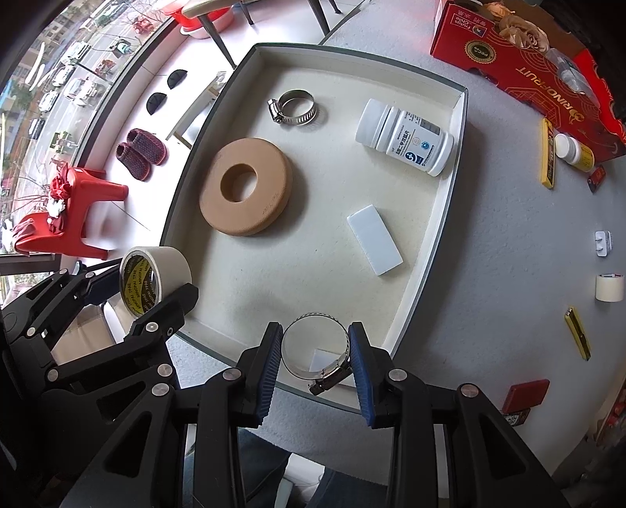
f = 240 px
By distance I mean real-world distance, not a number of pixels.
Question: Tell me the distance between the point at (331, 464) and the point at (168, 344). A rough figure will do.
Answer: Roughly 22 cm in a straight line.

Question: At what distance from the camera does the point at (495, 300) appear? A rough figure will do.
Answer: It's 17 cm away.

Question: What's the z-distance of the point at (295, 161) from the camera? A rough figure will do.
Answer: I'd say 18 cm.

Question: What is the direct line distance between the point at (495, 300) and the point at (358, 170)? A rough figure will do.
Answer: They're about 16 cm apart.

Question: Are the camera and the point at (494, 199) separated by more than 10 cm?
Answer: yes

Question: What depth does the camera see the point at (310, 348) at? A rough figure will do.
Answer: Maybe 19 cm.

